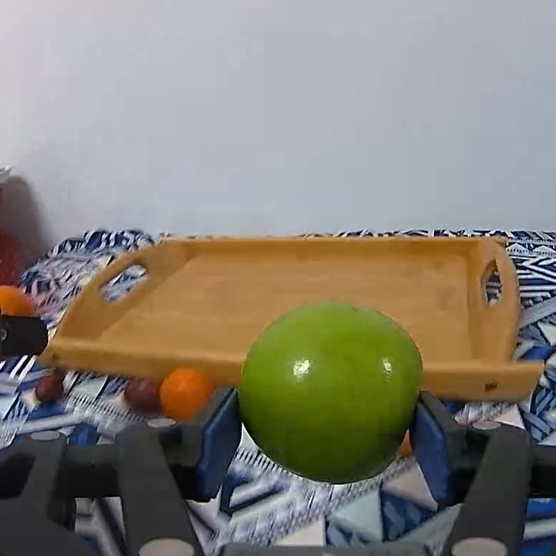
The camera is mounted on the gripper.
Judging by the image, how wide do you think the green fruit at (330, 383) is?
Options: 186 mm | 90 mm | 43 mm | 21 mm
-> 43 mm
Find the depth of the small orange at (186, 390).
Options: 310 mm | 187 mm
-> 310 mm
Of the green fruit at (330, 383) and the wooden tray at (206, 299), which sits deeper in the scene?
Options: the green fruit | the wooden tray
-> the wooden tray
Give me the direct distance from the green fruit at (330, 383) to the small orange at (186, 390).
Options: 211 mm | 115 mm
-> 211 mm
